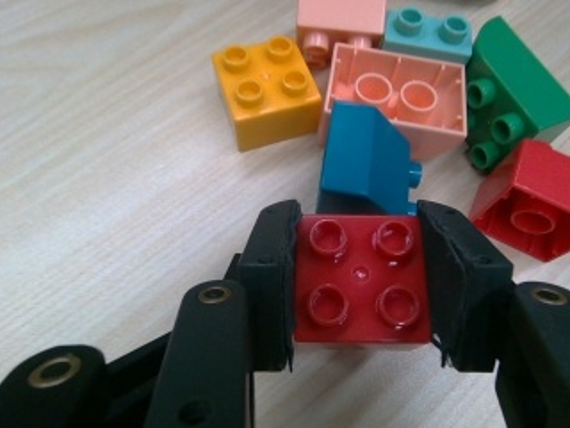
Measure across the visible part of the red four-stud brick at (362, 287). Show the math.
True span ≈ 2.8 cm
Opposite edges: (362, 214), (362, 343)
Apparent span = 343 - 214 = 129 px
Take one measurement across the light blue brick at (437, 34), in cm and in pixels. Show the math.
True span ≈ 3.1 cm
Opposite edges: (387, 26), (471, 41)
Apparent span = √((471 - 387)² + (41 - 26)²) = 85 px
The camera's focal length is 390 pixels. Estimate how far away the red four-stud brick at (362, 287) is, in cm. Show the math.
Depth = focal length × true span / apparent span = 390 × 2.8 / 129 = 8.5 cm
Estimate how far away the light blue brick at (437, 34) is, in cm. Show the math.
Depth = focal length × true span / apparent span = 390 × 3.1 / 85 = 14.2 cm
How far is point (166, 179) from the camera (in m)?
0.139
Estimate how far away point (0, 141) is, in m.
0.139
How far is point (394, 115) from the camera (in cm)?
14.0
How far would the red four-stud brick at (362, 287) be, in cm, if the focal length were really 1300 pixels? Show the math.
Depth = focal length × true span / apparent span = 1300 × 2.8 / 129 = 28.2 cm
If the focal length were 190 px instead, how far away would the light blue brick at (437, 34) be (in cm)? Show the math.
Depth = focal length × true span / apparent span = 190 × 3.1 / 85 = 6.9 cm
